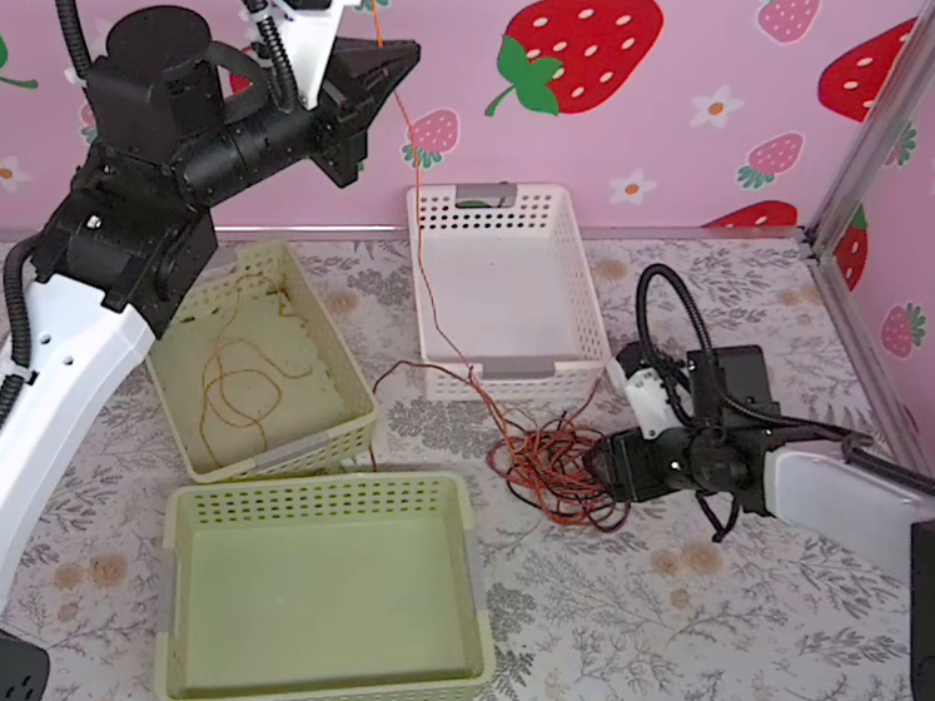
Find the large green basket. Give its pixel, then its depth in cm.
(283, 593), 91.7 cm
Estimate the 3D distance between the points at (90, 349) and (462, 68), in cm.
73.2
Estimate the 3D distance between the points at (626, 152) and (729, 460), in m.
0.561
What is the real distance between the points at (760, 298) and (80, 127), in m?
0.890
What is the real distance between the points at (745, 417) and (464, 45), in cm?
53.8
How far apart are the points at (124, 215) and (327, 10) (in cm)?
16.6
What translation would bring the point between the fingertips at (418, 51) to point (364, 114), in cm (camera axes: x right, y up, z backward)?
-3.8, -5.8, 6.6
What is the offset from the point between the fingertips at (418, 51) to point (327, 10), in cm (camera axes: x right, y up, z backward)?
-6.1, -0.4, 9.4
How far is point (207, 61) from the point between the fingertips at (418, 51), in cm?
18.4
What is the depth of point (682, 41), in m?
1.063
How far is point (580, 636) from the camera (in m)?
0.892
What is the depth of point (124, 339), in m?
0.495
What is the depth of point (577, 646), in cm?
88.4
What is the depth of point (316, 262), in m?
1.209
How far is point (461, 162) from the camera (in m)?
1.185
